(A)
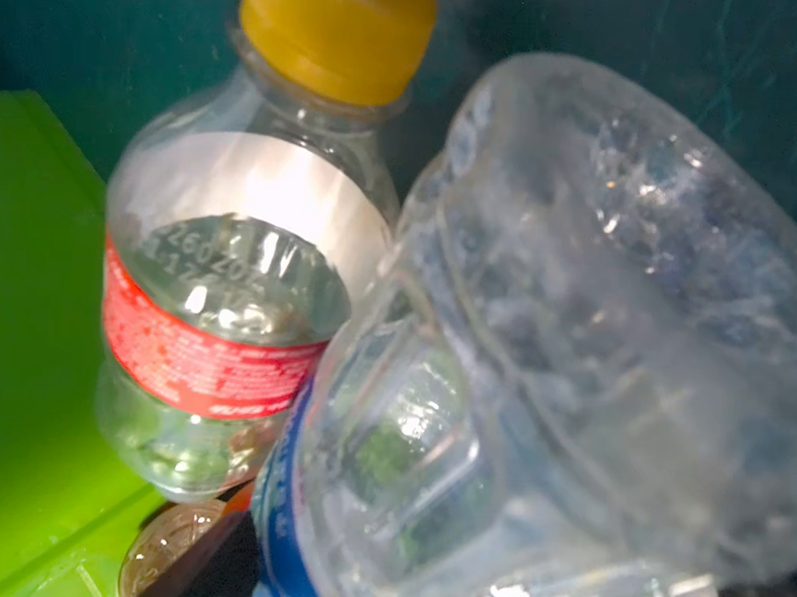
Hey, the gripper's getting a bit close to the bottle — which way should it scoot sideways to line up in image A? left
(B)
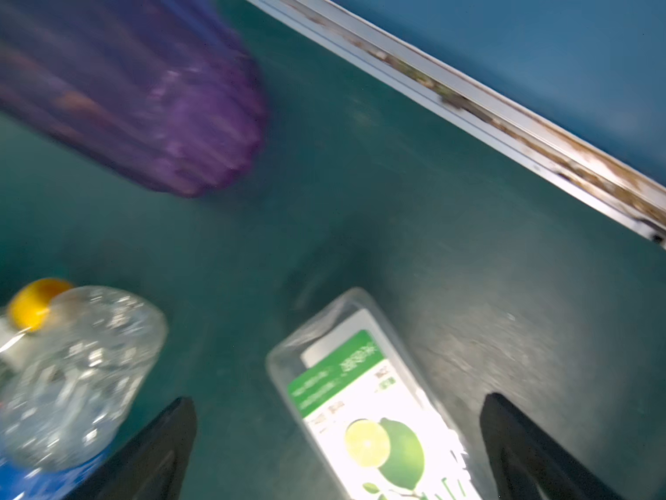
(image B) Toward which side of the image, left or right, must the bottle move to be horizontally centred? right
